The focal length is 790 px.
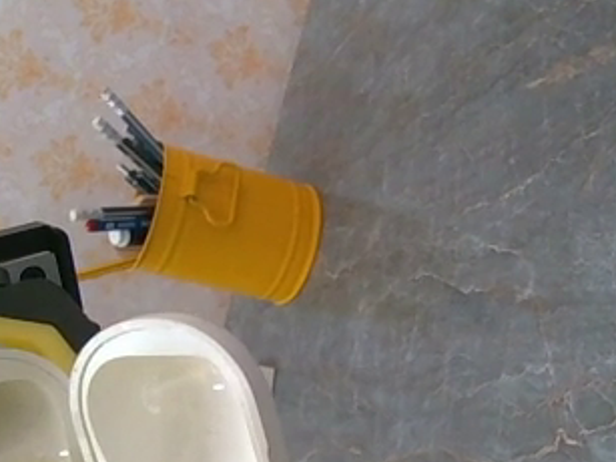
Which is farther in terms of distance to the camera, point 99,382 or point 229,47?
point 229,47

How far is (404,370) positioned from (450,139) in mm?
127

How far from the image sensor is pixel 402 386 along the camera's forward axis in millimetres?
408

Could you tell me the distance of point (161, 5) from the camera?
0.73 m

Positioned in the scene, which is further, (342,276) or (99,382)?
(342,276)

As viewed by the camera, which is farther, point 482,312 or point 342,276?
point 342,276

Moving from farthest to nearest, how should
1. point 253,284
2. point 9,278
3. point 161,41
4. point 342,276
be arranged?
1. point 161,41
2. point 253,284
3. point 342,276
4. point 9,278

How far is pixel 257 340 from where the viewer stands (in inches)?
24.24

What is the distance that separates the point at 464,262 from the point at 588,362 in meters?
0.10

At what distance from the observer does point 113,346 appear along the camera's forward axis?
0.09 metres

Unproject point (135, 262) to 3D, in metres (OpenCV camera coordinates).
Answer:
(-0.115, 0.022, 0.537)

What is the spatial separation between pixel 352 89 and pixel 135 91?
0.25 m

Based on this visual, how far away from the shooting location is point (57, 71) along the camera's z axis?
708 millimetres

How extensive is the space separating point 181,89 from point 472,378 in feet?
1.58

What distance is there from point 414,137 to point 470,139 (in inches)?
2.42

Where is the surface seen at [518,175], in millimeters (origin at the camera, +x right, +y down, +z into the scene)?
(98, -25, 361)

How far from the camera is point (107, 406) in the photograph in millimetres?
93

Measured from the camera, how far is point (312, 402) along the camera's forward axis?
501 mm

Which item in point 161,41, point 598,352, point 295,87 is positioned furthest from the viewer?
point 161,41

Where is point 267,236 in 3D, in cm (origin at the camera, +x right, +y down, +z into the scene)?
(-2.7, 0.4, 53.8)

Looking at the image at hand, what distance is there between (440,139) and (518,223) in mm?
99

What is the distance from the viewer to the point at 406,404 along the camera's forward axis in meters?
0.40

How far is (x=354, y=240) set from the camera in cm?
50.3
